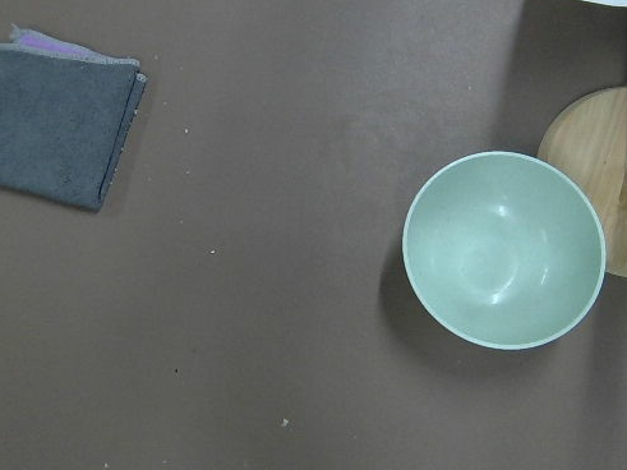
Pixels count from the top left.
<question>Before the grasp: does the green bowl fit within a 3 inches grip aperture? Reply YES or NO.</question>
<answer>NO</answer>
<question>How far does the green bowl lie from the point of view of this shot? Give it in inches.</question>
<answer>around 17.1 inches</answer>
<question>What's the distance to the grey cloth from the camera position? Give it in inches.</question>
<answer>around 18.5 inches</answer>
